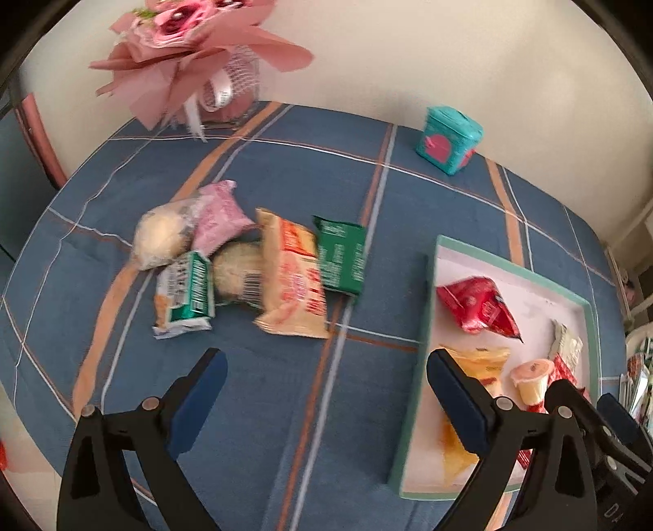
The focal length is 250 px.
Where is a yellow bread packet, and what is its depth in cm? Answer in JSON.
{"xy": [293, 293], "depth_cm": 16.9}
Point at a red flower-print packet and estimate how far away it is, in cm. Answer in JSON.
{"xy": [474, 303], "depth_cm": 17.5}
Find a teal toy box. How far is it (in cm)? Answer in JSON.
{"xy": [449, 139], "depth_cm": 28.2}
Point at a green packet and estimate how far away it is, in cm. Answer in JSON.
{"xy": [341, 242], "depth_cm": 21.8}
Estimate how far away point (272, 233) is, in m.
0.187
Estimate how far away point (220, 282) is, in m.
0.199
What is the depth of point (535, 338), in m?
0.210
